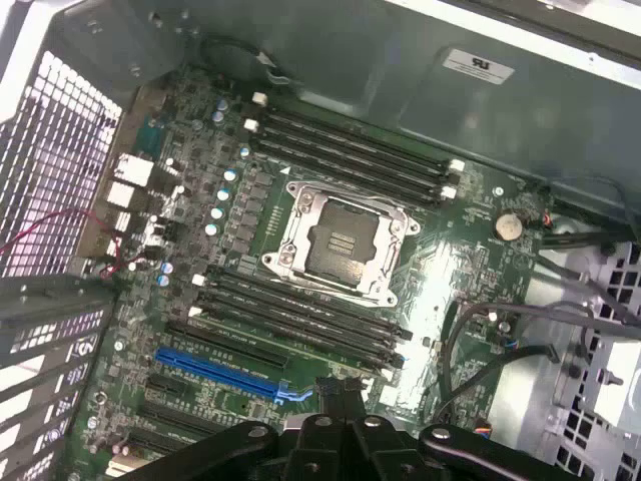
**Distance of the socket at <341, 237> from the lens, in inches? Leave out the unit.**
11.9

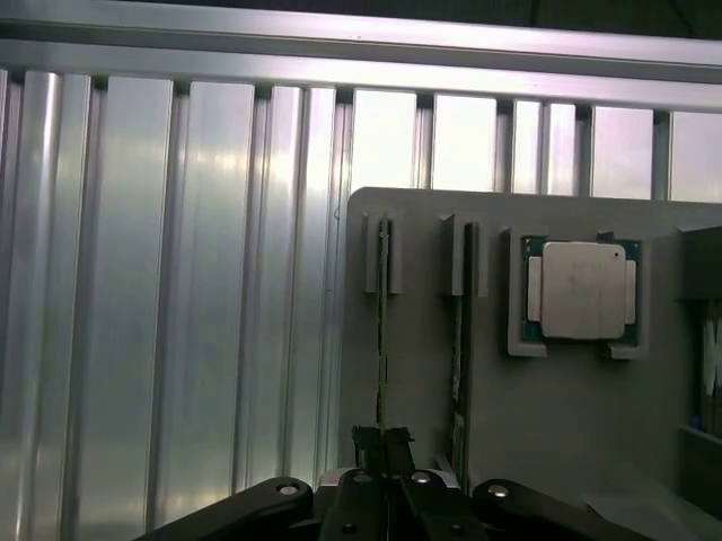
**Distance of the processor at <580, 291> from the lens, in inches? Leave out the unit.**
7.7

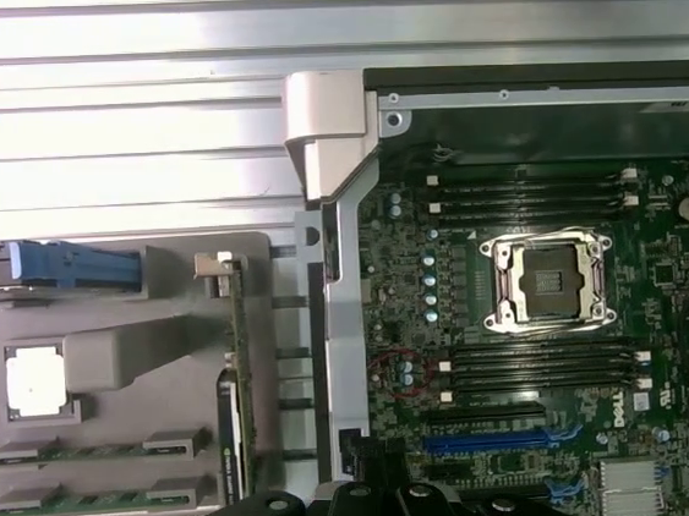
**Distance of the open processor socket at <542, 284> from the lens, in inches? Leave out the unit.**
14.1

